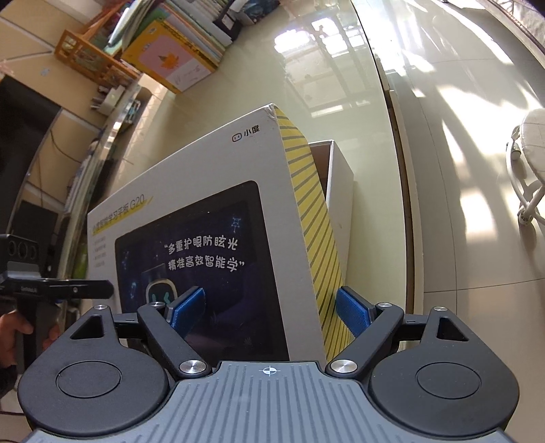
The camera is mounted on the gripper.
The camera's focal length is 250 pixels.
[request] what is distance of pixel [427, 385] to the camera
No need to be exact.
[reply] 45 mm
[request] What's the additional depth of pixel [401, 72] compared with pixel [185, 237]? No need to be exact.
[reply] 553 mm
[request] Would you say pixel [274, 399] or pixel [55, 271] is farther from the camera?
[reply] Pixel [55, 271]
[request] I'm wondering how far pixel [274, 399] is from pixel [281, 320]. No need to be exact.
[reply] 72 mm
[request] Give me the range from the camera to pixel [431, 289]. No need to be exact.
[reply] 490 mm
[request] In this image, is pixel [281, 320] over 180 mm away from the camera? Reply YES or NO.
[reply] NO
